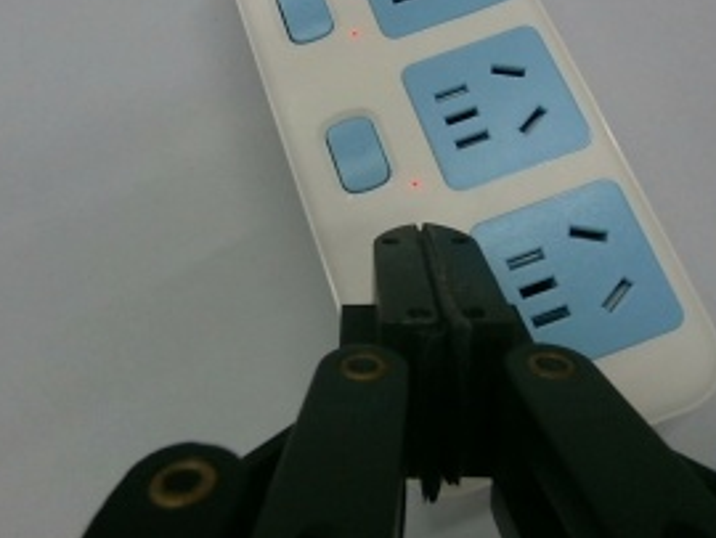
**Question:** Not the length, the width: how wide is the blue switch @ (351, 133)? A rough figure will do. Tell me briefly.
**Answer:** Side to side, the width of the blue switch @ (351, 133) is about 1 centimeter.

